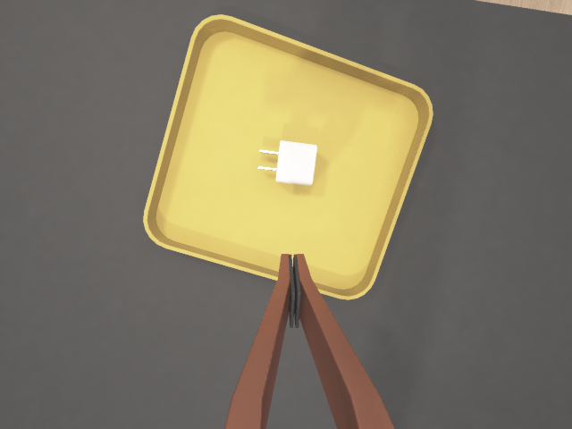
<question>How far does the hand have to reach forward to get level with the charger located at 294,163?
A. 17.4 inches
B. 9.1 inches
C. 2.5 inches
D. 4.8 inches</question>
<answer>C</answer>
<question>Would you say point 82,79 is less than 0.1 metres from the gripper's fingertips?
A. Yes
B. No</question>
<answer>B</answer>
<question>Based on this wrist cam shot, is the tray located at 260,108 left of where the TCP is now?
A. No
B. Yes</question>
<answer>B</answer>
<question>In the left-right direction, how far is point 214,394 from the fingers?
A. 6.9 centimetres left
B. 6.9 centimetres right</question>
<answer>A</answer>
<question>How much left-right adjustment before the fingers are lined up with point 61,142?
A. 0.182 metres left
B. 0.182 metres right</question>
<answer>A</answer>
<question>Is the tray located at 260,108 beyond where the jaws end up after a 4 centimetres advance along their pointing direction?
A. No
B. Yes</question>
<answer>B</answer>
